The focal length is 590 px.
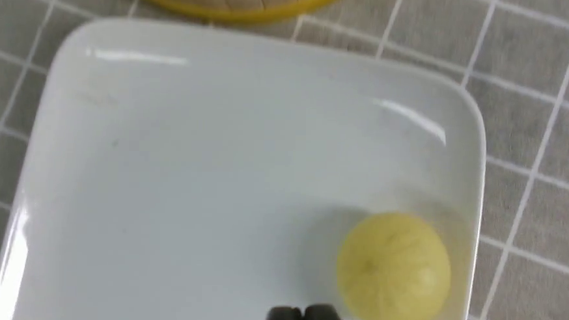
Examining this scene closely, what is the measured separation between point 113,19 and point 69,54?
32 millimetres

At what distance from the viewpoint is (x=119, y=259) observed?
328 mm

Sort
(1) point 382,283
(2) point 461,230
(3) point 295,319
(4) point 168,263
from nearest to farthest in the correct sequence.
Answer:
(3) point 295,319 < (1) point 382,283 < (2) point 461,230 < (4) point 168,263

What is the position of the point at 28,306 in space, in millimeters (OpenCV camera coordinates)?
(-143, 81, 324)

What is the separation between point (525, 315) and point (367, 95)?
141 mm

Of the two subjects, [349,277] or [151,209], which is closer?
[349,277]

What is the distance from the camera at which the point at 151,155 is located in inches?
13.34

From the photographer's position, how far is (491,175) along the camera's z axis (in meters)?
0.320

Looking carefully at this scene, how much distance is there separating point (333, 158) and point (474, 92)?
86 mm

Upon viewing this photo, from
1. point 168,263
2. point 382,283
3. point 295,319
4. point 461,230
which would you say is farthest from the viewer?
point 168,263

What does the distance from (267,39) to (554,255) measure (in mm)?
190

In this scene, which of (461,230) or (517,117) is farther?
(517,117)

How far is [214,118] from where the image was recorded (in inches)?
13.30

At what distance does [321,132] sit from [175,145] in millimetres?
84

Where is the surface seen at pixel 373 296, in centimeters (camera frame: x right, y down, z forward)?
(4.1, 6.4, 27.1)

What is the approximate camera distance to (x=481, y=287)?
307 mm

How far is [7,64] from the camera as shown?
0.370 m

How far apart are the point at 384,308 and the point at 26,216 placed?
0.668ft

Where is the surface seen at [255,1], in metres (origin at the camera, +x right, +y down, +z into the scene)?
(-0.016, -0.087, 0.330)

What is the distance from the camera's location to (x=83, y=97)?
0.343 m

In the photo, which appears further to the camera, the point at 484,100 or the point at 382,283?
the point at 484,100

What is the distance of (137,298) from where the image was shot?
322mm

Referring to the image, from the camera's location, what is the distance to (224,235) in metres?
0.324
